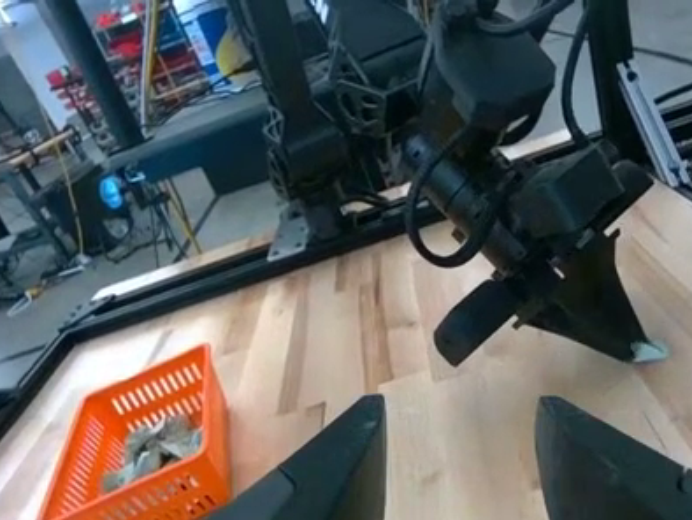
The off-center distance of the basket at (165,499) from the gripper centerline is 16.7 cm left.
The basket at (165,499) lies at roughly 36.1 cm from the camera.
In the camera picture, the jaws need to travel toward the basket at (165,499) by going down.
